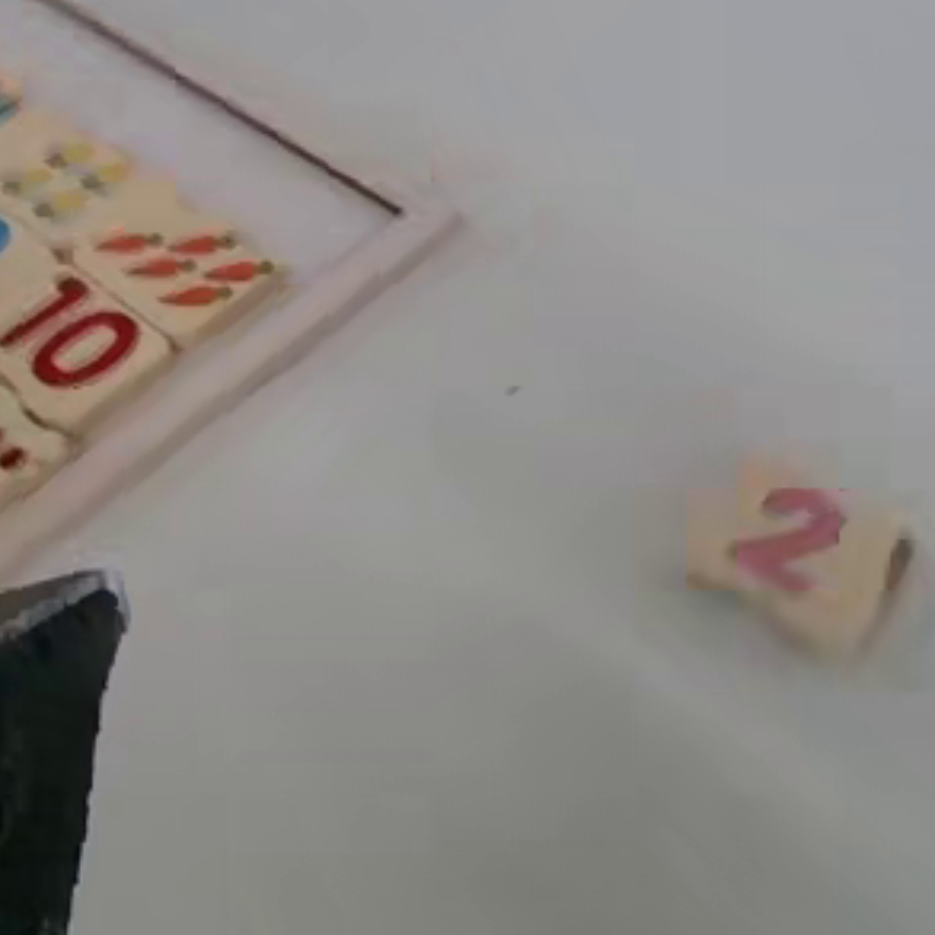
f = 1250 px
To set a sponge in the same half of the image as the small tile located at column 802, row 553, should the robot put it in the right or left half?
right
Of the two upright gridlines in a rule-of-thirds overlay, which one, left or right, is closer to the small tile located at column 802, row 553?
right
